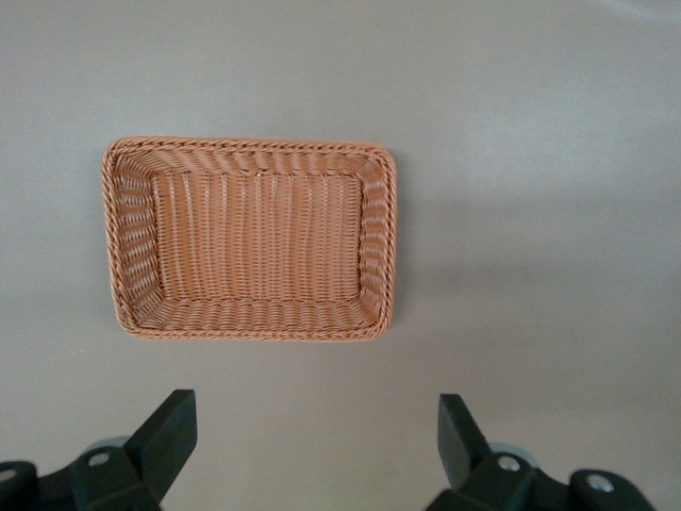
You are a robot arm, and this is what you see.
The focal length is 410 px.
Question: lateral offset of the basket seen at (242, 238) from the gripper fingers? Use a full sentence.
Answer: The horizontal offset in the image from the tool tip to the basket seen at (242, 238) is 128 mm to the left.

Question: tell me up or down in the wrist image to point at the basket seen at (242, 238)
Use a full sentence.
Answer: Seen from the hand camera, aiming at the basket seen at (242, 238) calls for a shift up.

Question: Tell me how much farther the gripper must advance to line up with the basket seen at (242, 238). Use a full sentence.
Answer: The axial distance from the jaws to the basket seen at (242, 238) is 398 mm.

